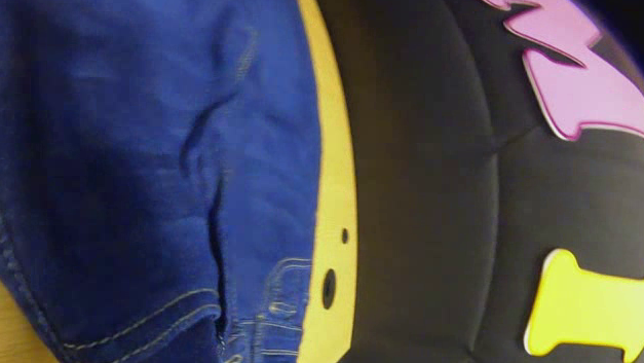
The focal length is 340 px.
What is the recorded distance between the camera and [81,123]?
10.3 cm

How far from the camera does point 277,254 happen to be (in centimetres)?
25.1

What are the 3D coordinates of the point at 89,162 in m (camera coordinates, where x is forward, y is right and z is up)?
(0.104, -0.087, 0.013)

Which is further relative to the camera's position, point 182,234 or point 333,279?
point 333,279

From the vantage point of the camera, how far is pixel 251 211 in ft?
0.721

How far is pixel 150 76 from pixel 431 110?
38.8 cm

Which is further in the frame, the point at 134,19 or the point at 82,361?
the point at 134,19

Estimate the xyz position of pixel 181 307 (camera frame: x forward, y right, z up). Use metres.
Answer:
(0.110, -0.053, -0.056)

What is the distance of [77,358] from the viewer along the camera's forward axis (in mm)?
76

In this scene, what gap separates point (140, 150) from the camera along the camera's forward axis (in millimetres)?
129

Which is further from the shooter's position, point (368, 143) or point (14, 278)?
point (368, 143)

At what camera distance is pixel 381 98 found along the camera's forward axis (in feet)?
1.574

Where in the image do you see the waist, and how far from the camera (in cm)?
(164, 332), 9.9 cm

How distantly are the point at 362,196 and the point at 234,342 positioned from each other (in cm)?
34.4

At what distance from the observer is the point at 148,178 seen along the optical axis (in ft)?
0.426

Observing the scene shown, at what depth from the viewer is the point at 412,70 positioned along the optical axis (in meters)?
0.454

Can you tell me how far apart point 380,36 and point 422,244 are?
0.352m
